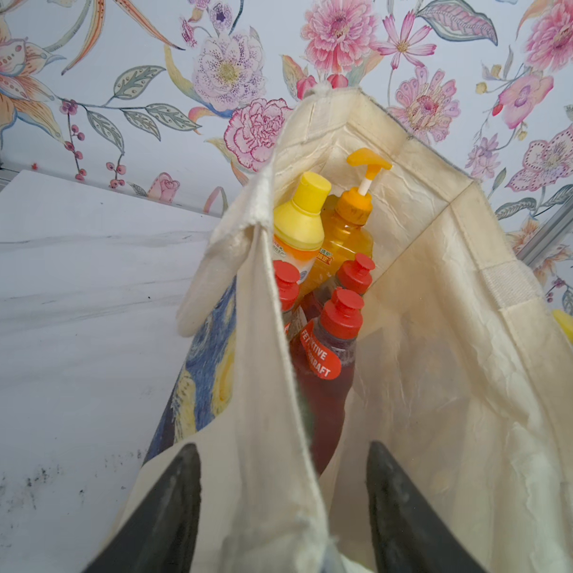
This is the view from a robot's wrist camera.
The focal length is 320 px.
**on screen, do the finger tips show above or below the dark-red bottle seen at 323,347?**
below

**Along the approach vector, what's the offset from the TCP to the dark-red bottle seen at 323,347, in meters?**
0.119

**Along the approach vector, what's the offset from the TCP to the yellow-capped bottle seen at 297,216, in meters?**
0.212

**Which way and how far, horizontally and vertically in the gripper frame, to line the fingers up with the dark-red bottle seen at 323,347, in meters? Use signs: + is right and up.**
0.027, -0.053

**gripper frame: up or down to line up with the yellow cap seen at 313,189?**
up

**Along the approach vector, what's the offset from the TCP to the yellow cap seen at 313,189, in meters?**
0.210

